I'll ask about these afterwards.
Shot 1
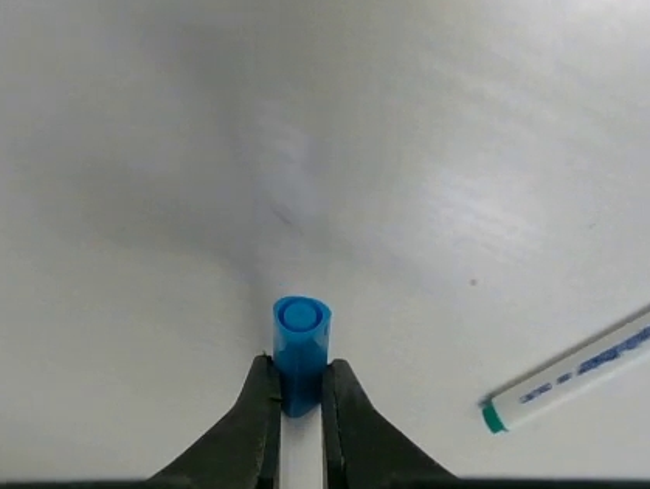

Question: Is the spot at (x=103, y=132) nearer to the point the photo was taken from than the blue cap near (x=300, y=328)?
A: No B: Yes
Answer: A

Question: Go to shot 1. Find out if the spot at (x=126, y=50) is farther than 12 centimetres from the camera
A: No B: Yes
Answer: B

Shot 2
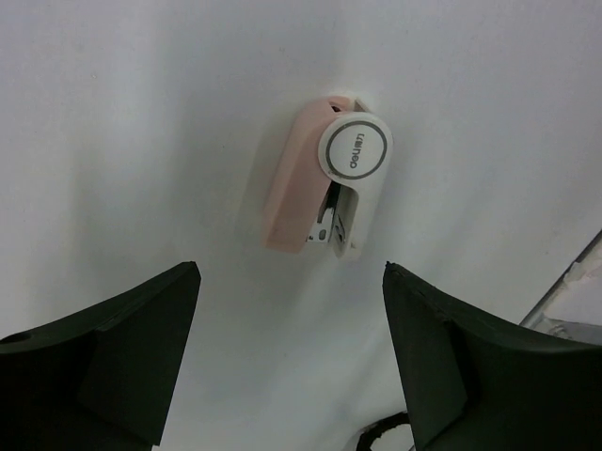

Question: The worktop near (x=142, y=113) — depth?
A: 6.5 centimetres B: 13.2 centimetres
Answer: B

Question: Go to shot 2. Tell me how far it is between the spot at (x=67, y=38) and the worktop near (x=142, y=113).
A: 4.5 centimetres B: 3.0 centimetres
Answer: B

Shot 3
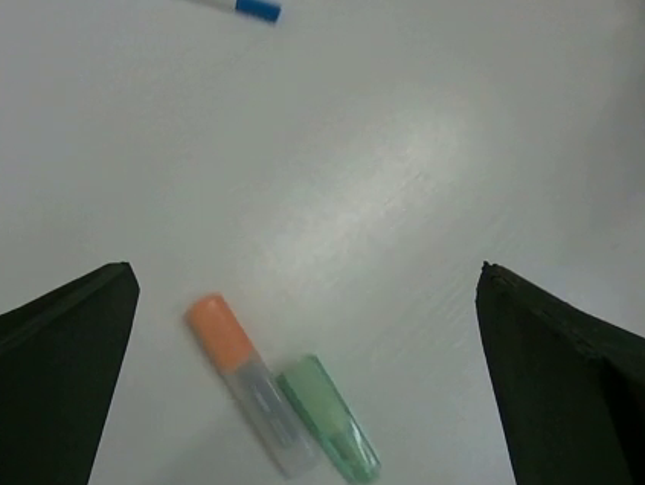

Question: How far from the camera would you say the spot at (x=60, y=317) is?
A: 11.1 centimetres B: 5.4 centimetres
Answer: A

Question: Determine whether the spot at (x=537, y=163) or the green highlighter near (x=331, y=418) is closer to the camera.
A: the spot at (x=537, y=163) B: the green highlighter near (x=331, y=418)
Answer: B

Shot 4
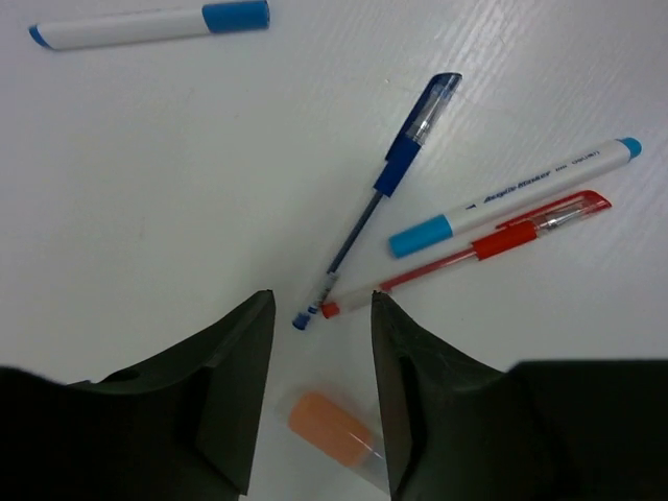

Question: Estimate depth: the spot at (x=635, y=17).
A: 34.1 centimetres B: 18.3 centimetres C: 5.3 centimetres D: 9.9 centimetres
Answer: B

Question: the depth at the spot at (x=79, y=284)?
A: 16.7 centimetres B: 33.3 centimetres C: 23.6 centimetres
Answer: C

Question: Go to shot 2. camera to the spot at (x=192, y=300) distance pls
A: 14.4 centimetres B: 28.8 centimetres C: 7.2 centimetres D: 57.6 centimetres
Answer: A

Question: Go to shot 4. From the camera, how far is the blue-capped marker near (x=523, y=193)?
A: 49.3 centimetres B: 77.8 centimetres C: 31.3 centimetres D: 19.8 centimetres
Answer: D

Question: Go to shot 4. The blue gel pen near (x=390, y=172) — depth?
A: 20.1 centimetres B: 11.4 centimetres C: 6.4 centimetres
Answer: A

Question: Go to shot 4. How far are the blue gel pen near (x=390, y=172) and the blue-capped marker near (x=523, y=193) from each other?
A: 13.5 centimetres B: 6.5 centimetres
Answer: B

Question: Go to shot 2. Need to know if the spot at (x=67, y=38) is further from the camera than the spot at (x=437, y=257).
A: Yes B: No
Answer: B

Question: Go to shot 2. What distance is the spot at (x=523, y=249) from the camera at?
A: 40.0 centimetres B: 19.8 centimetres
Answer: B

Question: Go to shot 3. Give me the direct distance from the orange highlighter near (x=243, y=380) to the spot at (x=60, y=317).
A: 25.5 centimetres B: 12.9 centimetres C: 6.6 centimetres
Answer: A

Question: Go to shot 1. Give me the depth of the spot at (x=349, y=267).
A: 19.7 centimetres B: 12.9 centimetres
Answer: A

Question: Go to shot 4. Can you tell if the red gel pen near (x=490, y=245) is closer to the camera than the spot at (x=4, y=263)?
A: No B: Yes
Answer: B

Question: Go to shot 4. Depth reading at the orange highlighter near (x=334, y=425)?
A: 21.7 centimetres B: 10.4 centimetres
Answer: A

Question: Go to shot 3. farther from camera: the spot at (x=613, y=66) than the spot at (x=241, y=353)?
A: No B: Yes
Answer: B

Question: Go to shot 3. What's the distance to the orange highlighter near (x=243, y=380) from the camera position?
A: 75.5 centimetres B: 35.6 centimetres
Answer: B

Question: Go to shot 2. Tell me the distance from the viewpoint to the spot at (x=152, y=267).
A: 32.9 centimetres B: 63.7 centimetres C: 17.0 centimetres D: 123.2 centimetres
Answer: C

